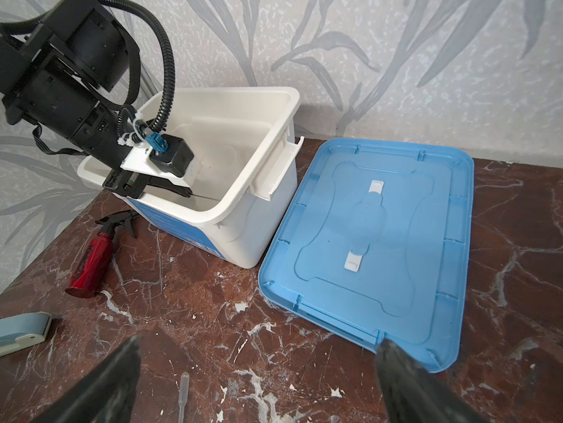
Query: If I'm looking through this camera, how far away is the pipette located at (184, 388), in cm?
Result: 30.7 centimeters
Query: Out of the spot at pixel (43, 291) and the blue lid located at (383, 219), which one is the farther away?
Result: The spot at pixel (43, 291)
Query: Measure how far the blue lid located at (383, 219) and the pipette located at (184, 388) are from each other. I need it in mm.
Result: 366 millimeters
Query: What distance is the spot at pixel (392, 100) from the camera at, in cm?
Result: 46.3 centimeters
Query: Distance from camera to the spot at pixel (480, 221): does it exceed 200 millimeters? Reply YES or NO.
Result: YES
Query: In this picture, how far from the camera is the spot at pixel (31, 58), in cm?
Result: 19.1 centimeters
